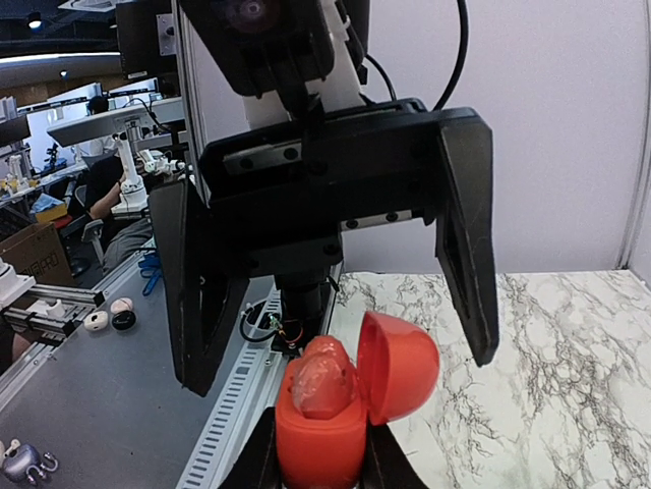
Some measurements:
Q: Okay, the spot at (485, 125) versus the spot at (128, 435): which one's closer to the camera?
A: Of the spot at (485, 125) and the spot at (128, 435), the lower depth value goes to the spot at (485, 125).
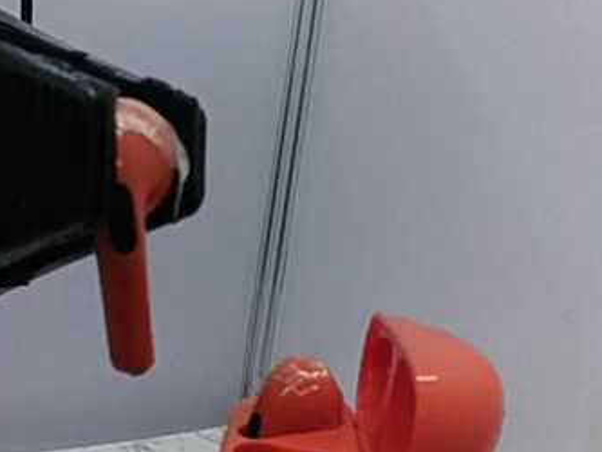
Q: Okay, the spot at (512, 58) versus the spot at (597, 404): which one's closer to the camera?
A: Of the spot at (512, 58) and the spot at (597, 404), the lower depth value goes to the spot at (597, 404).
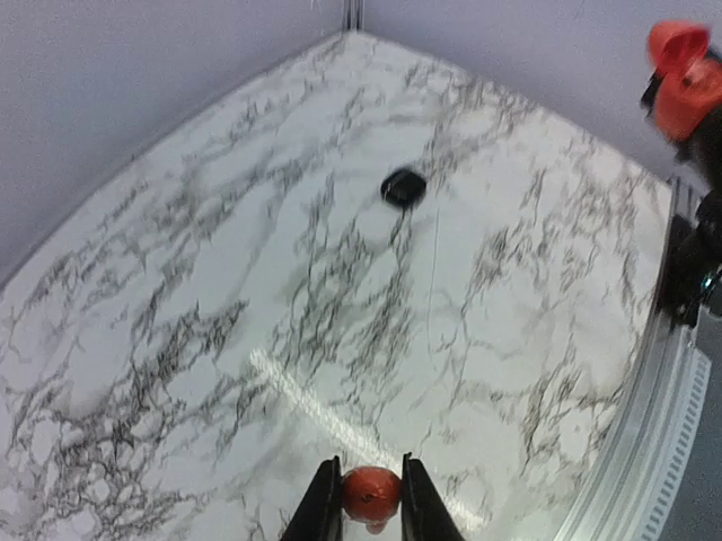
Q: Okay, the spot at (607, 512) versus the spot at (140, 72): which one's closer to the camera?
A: Of the spot at (607, 512) and the spot at (140, 72), the lower depth value goes to the spot at (607, 512).
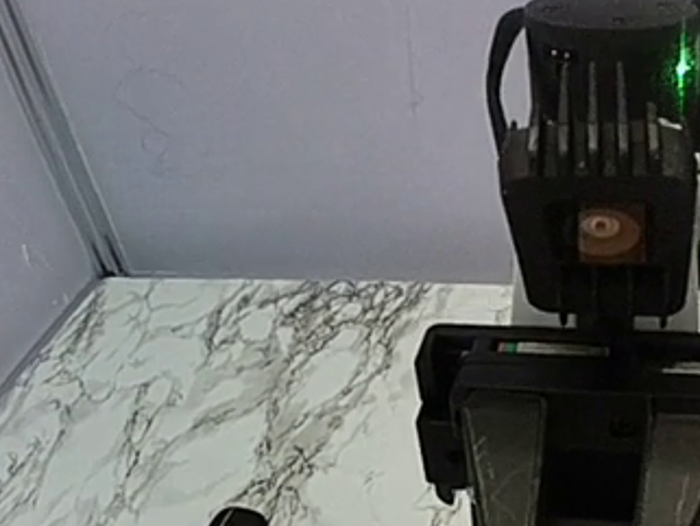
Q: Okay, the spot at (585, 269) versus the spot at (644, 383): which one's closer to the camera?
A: Of the spot at (585, 269) and the spot at (644, 383), the lower depth value goes to the spot at (585, 269).
